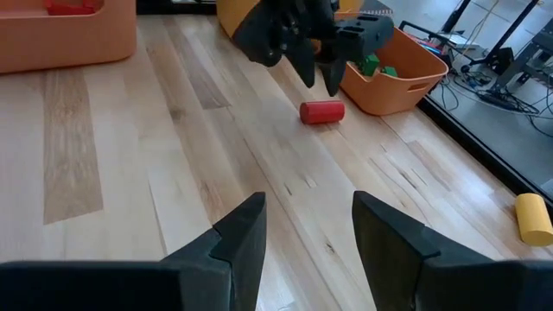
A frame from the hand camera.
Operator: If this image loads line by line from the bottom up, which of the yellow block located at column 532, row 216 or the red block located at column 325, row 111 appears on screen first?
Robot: the yellow block
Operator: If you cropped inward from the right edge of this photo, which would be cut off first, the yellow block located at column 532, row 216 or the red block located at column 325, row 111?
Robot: the yellow block
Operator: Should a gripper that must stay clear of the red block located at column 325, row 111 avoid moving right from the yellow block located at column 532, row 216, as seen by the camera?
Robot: no
